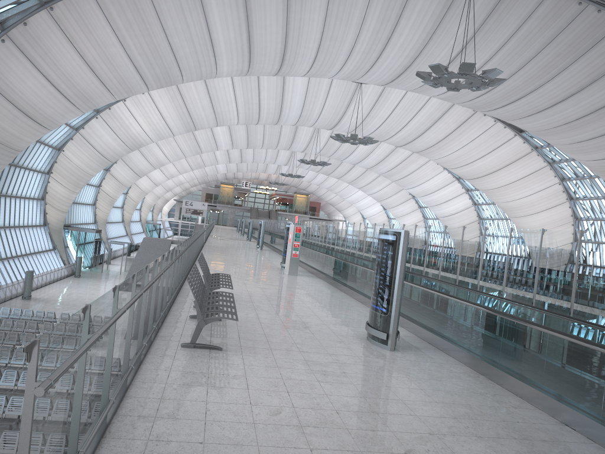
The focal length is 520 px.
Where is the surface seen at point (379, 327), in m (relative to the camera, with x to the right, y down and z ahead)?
(1.22, 1.60, 8.32)

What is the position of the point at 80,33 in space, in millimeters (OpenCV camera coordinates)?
(-10639, -9251, 25127)

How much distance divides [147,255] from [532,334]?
25937mm

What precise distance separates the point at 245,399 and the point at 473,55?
28.8m

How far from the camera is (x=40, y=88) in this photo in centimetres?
2689

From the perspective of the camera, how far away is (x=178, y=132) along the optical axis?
161 feet

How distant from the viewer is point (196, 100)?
44.3m

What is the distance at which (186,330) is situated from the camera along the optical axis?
25.6 ft

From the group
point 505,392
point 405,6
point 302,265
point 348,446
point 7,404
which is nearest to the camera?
point 348,446

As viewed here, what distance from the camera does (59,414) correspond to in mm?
3035

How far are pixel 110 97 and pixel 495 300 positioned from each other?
27326 mm

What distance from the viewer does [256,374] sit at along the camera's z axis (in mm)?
5984

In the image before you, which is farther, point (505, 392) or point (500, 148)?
point (500, 148)

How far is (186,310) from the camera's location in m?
9.41

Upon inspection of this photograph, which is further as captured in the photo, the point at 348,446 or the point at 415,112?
the point at 415,112

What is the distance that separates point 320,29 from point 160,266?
23124 mm

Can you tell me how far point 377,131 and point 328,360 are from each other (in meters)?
45.5

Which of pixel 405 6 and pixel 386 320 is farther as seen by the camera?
pixel 405 6

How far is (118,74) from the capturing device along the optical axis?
28.3m

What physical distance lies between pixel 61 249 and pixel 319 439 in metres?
48.5

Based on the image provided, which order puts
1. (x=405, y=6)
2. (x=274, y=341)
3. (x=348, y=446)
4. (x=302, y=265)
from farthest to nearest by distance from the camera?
1. (x=405, y=6)
2. (x=302, y=265)
3. (x=274, y=341)
4. (x=348, y=446)

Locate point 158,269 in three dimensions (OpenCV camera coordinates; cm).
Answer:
(-198, 58, 718)

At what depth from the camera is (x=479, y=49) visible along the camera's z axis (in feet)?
95.3
